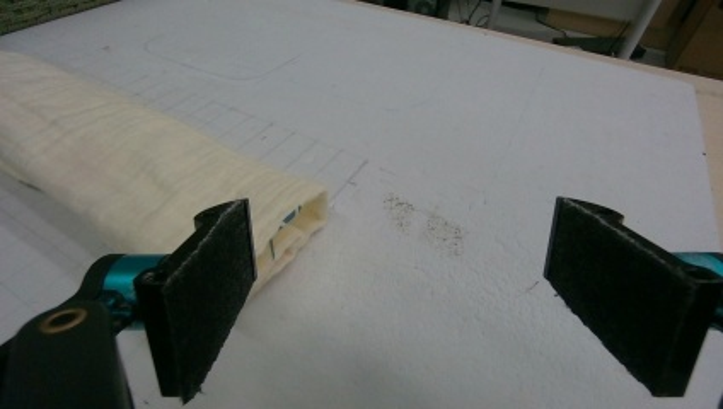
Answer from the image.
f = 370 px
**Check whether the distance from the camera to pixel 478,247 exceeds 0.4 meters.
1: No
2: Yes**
1

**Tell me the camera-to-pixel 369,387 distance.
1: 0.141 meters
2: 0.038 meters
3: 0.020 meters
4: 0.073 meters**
1

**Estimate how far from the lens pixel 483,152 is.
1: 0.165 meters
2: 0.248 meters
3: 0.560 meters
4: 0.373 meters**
2

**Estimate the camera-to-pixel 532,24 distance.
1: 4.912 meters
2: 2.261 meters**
2

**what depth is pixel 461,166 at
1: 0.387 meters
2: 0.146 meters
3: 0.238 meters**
3

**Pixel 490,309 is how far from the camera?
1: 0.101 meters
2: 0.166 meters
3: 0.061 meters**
2

